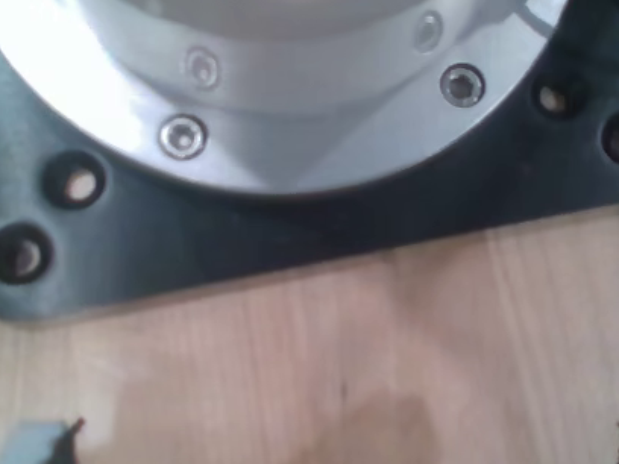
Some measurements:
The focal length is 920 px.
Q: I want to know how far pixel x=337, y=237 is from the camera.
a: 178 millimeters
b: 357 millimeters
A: a
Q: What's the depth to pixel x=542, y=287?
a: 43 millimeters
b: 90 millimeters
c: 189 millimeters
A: c
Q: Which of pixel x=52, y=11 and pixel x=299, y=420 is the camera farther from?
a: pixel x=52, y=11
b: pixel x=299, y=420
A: b
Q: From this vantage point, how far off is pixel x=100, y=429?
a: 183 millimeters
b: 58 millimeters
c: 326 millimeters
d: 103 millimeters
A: a
